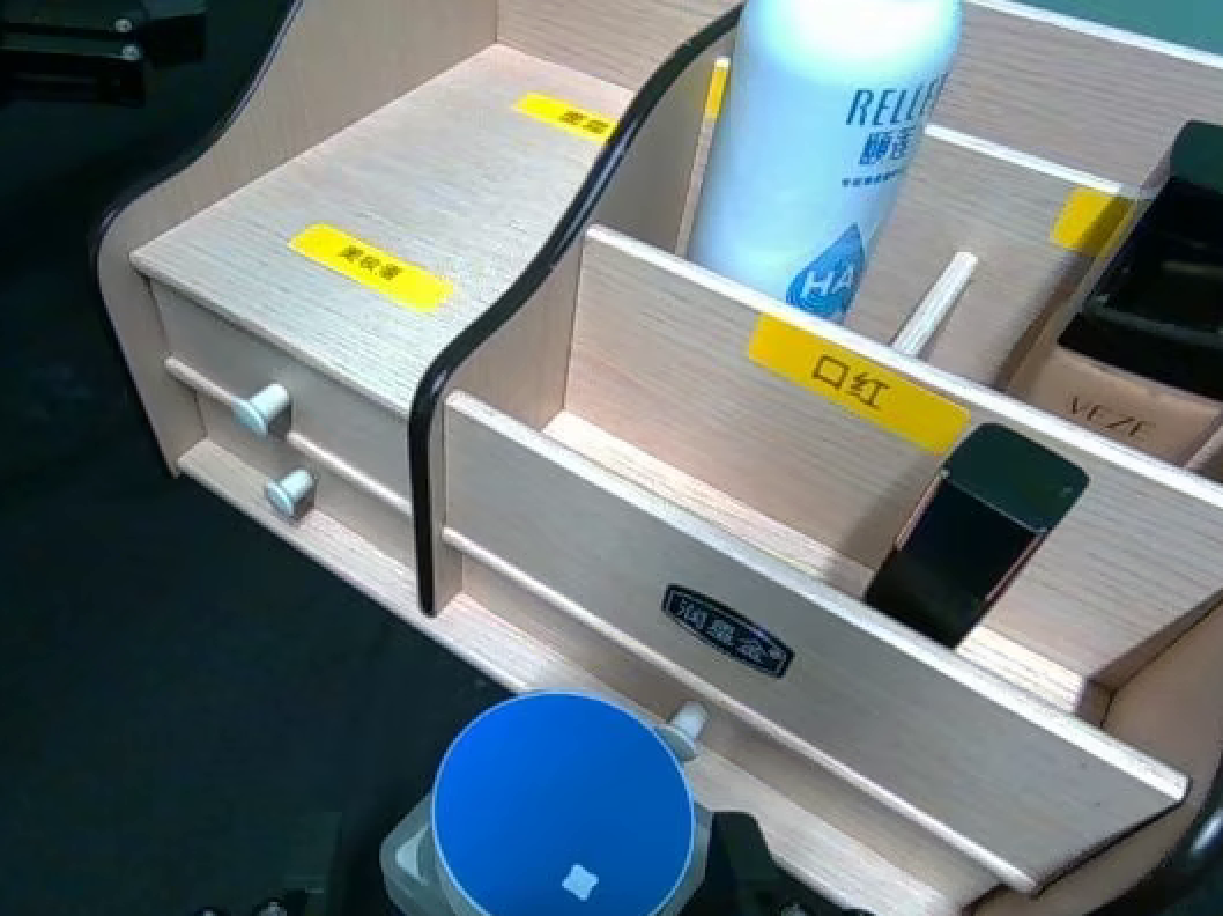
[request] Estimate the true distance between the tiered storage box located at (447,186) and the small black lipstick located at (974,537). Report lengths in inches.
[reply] Roughly 7.4in in a straight line.
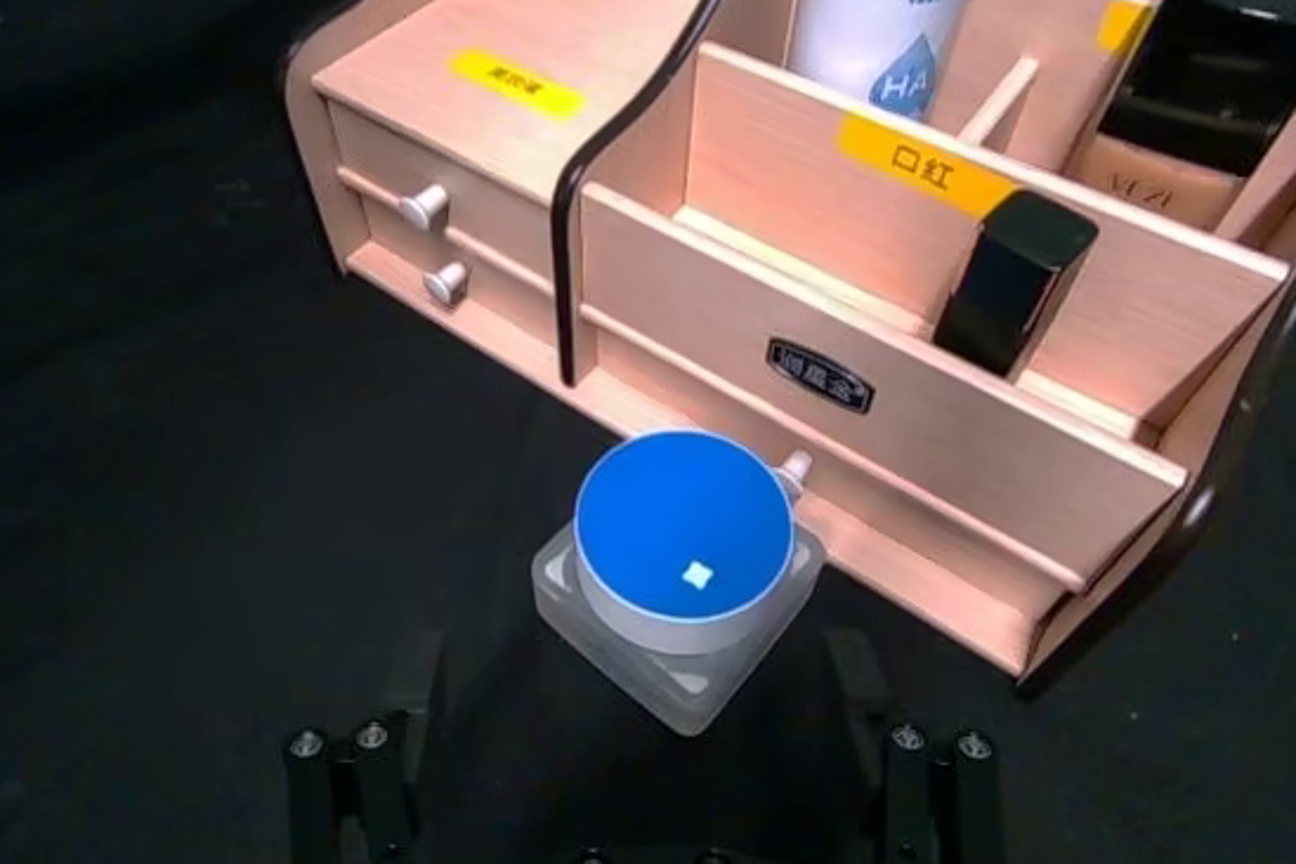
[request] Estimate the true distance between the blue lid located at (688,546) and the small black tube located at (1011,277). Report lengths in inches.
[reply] Roughly 3.9in in a straight line.
